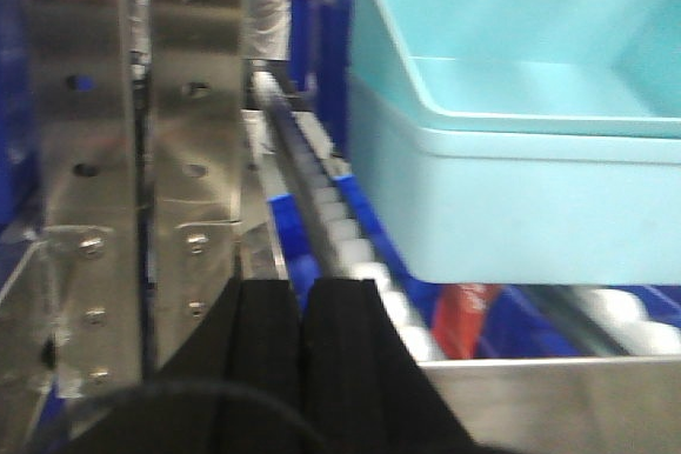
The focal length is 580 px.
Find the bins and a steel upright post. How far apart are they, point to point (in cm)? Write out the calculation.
Bins: at (516, 189), depth ~ 35.1 cm
Steel upright post: at (129, 129), depth ~ 30.1 cm
Offset in the image plane ~ 22.0 cm
Depth offset = 35.1 - 30.1 = 5.0 cm
Distance = sqrt(offset in the image plane**2 + depth offset**2) = sqrt(22.0**2 + 5.0**2) = 22.6 cm
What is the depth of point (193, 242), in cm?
34.7
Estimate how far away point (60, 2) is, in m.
0.269
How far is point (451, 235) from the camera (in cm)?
36.1
